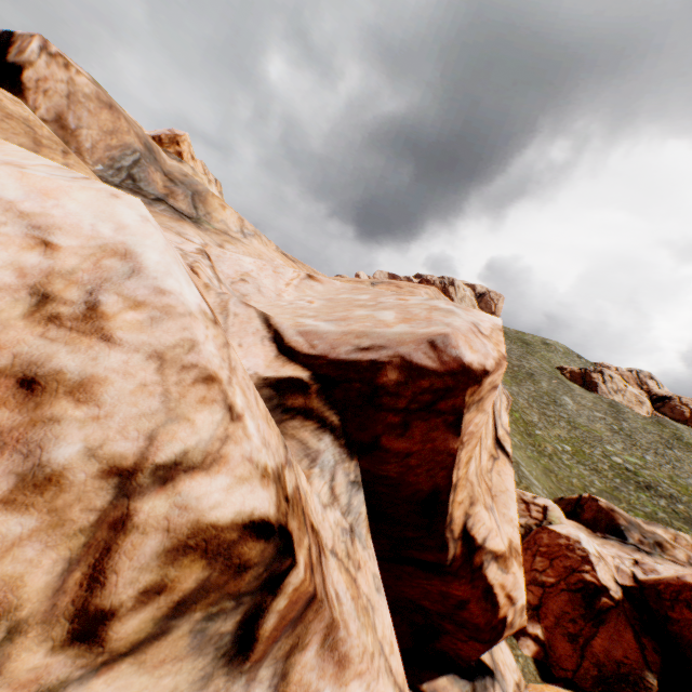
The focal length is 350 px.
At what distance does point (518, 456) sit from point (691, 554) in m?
13.0

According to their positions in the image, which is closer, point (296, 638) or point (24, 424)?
point (24, 424)

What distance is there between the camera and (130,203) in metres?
3.90

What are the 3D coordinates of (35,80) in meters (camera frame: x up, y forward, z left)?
(7.84, 10.22, 9.18)

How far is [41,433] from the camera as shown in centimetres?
271

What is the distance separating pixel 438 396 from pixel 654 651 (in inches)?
743

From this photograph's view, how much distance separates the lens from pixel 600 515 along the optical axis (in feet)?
84.7

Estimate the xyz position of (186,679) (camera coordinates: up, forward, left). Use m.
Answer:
(-2.93, 3.04, 1.40)

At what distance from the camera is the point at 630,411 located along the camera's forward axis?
61656mm

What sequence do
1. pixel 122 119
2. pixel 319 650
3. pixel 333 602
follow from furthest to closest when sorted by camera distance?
1. pixel 122 119
2. pixel 333 602
3. pixel 319 650

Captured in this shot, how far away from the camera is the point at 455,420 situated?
622 cm

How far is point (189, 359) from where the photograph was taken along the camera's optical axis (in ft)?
11.6

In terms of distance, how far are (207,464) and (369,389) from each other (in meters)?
3.42

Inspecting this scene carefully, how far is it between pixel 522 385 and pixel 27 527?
66.9 m

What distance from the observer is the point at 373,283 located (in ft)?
52.9

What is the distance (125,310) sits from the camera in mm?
3396

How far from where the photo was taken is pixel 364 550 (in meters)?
5.68

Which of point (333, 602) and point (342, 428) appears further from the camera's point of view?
point (342, 428)

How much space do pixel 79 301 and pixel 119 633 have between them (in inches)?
109

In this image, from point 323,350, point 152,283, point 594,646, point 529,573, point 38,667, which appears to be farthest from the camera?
point 529,573

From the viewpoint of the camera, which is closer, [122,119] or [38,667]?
[38,667]

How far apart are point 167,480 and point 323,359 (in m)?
3.77

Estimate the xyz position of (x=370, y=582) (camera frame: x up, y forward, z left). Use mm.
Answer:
(-3681, 5391, -379)
